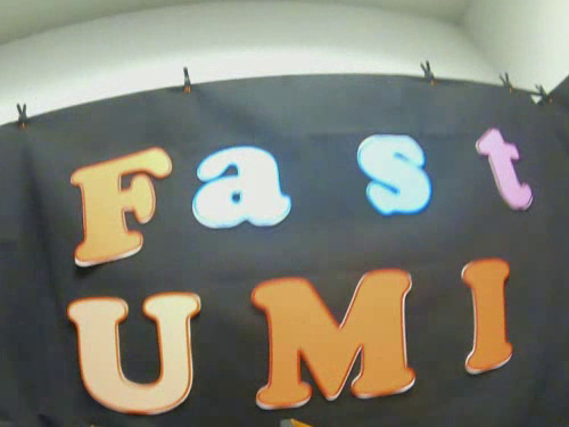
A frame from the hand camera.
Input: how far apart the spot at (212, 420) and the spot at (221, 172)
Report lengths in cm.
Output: 48.1 centimetres or so.
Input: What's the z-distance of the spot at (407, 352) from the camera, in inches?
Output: I'd estimate 22.1 inches.
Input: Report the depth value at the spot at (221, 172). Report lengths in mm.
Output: Estimated at 602 millimetres.
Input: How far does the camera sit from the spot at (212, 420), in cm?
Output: Somewhere near 50.0 centimetres.
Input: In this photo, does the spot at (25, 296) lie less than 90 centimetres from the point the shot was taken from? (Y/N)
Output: Y.
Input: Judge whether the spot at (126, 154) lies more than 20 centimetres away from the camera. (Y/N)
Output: Y.
